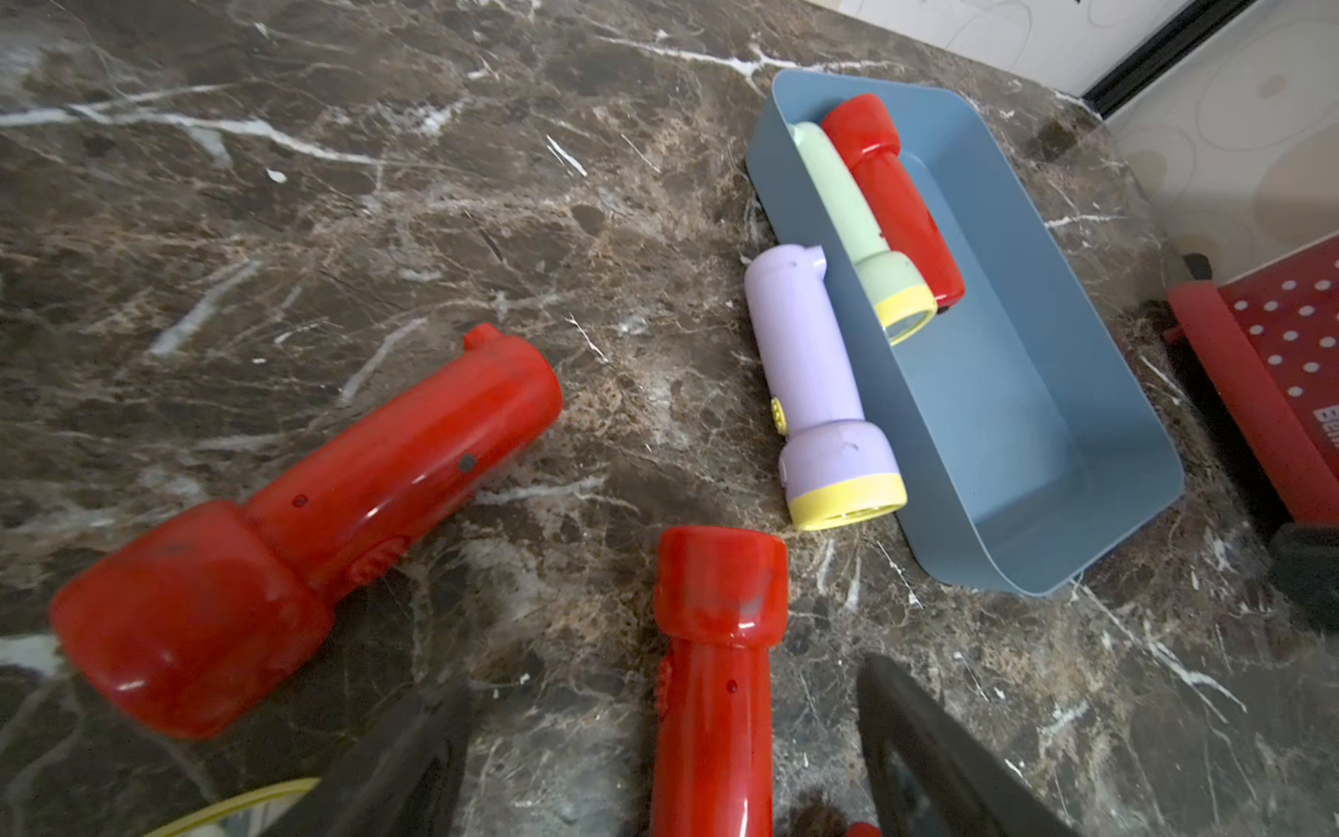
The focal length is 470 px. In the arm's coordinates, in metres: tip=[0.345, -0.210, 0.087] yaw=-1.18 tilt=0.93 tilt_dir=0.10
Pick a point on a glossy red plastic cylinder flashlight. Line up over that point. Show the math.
Glossy red plastic cylinder flashlight: at (722, 600)
Going straight down, the gripper lands at: (582, 663)
Gap right in the image ≈ 0.033 m
Gap up in the image ≈ 0.018 m
Image right, in the arm's axes = (cos(yaw), sin(yaw)) = (cos(-1.18), sin(-1.18)) = (0.381, -0.925)
Image up, in the arm's axes = (-sin(yaw), cos(yaw)) = (0.925, 0.381)
Move = gap right × image right + gap up × image up = 0.033 × (0.381, -0.925) + 0.018 × (0.925, 0.381) = (0.029, -0.024) m
Target = tip + move = (0.345, -0.210) + (0.029, -0.024) = (0.374, -0.234) m
Length of the move = √(0.029² + (-0.024)²) = 0.038 m
Lined up before the move (within 0.02 m)? 0.038 ≥ 0.02, so no
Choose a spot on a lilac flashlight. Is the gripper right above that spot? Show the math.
Lilac flashlight: at (844, 486)
Going straight down, the gripper lands at: (582, 663)
Gap right in the image ≈ 0.087 m
Gap up in the image ≈ 0.056 m
Image right, in the arm's axes = (cos(yaw), sin(yaw)) = (cos(-1.18), sin(-1.18)) = (0.381, -0.925)
Image up, in the arm's axes = (-sin(yaw), cos(yaw)) = (0.925, 0.381)
Move = gap right × image right + gap up × image up = 0.087 × (0.381, -0.925) + 0.056 × (0.925, 0.381) = (0.085, -0.059) m
Target = tip + move = (0.345, -0.210) + (0.085, -0.059) = (0.430, -0.269) m
Length of the move = √(0.085² + (-0.059)²) = 0.103 m
Lined up (within 0.02 m)? 0.103 ≥ 0.02, so no
